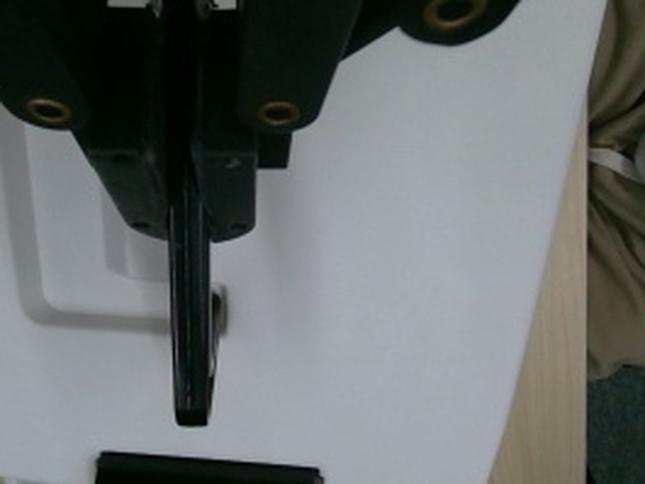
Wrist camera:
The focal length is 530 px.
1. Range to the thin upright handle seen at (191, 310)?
About 4 inches
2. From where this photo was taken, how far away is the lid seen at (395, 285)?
About 5 inches
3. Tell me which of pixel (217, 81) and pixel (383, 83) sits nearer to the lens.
Pixel (217, 81)
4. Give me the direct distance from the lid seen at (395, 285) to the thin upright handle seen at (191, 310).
About 2 inches
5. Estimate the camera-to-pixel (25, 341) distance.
About 5 inches
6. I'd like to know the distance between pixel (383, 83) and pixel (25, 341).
About 4 inches
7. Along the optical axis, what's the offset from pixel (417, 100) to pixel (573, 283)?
About 10 inches
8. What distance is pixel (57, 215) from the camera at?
About 5 inches
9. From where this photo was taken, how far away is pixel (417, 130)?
About 4 inches
